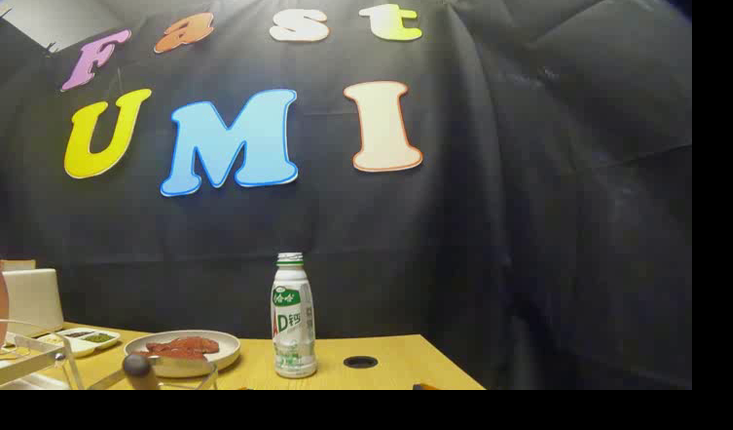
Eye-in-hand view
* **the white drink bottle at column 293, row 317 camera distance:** 15in
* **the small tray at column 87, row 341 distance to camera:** 15in
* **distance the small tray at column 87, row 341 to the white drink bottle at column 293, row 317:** 17in
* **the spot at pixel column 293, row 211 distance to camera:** 27in
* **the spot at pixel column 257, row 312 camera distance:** 24in
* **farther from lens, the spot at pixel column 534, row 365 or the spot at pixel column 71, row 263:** the spot at pixel column 71, row 263
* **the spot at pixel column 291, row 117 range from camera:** 30in
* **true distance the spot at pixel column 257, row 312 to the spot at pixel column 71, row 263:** 22in
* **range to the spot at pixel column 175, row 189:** 27in
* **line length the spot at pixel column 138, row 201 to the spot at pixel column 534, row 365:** 39in
